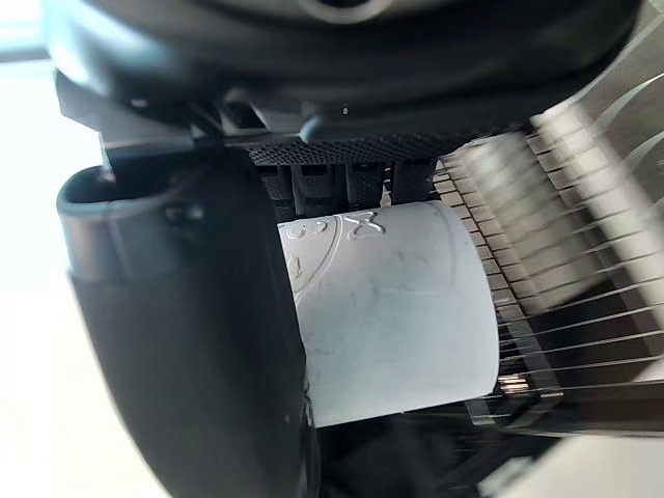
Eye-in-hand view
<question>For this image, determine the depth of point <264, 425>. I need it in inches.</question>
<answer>2.2 in</answer>
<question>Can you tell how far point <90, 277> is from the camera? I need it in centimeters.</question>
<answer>4.0 cm</answer>
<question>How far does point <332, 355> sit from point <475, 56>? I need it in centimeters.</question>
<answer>6.9 cm</answer>
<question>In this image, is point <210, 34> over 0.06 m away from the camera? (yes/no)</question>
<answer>no</answer>
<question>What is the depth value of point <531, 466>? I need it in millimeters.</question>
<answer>352 mm</answer>
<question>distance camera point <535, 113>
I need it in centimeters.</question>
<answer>5.5 cm</answer>
